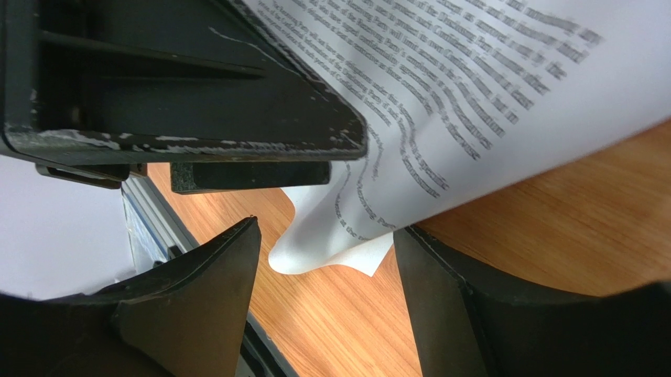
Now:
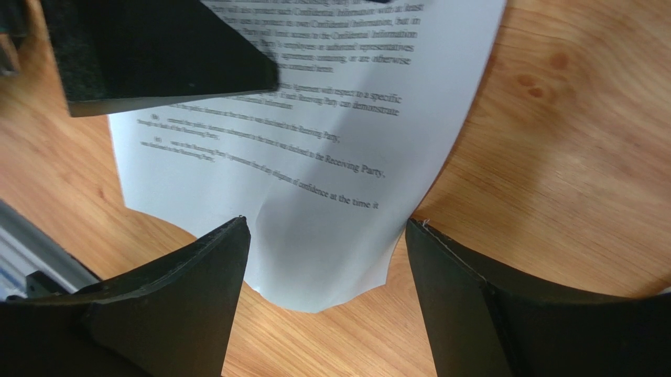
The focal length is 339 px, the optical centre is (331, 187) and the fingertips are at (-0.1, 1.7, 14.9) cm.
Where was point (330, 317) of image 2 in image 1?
[350, 300]
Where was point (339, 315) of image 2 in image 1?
[357, 299]
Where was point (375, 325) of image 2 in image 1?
[387, 313]
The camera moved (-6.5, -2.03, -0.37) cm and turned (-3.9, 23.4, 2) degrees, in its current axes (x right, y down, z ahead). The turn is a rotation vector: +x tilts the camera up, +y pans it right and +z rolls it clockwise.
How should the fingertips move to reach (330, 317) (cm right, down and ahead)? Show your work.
Same point in image 1: (350, 300)
Lens distortion: small
Corrected for the turn = (350, 300) rotated by (3.9, -23.4, -2) degrees = (211, 282)
Shift in x = 211 − 330 = -119 px
Pixels from centre = 211 − 331 = -120 px
Depth = (focal length × move right − pixels from centre × move ahead) / shift = (339 × (-6.5) − (-120) × (-0.37)) / (-119) = (-2203.5 − 44.4) / (-119) = -2247.9 / (-119) = 18.9 cm
Right of the camera = (x − centre x) × depth / focal length = (330 − 331) × 18.9 / 339 = -0.1 cm
Down from the camera = (y − centre y) × depth / focal length = (317 − 187) × 18.9 / 339 = 7.2 cm
Offset = (right, down, depth) − fingertips = (-0.1, 7.2, 18.9) − (-0.1, 1.7, 14.9) = (0.0, 5.5, 4.0) cm
Between the fingers? no
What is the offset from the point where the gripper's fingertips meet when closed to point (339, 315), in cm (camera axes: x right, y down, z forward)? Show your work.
Same point in image 1: (357, 299)
Lens distortion: small
Corrected for the turn = (357, 299) rotated by (3.9, -23.4, -2) degrees = (219, 280)
Shift in x = 219 − 339 = -120 px
Pixels from centre = 219 − 331 = -112 px
Depth = (focal length × move right − pixels from centre × move ahead) / shift = (339 × (-6.5) − (-112) × (-0.37)) / (-120) = (-2203.5 − 41.44) / (-120) = -2244.94 / (-120) = 18.7 cm
Right of the camera = (x − centre x) × depth / focal length = (339 − 331) × 18.7 / 339 = 0.4 cm
Down from the camera = (y − centre y) × depth / focal length = (315 − 187) × 18.7 / 339 = 7.1 cm
Offset = (right, down, depth) − fingertips = (0.4, 7.1, 18.7) − (-0.1, 1.7, 14.9) = (0.5, 5.4, 3.8) cm
Between the fingers? no
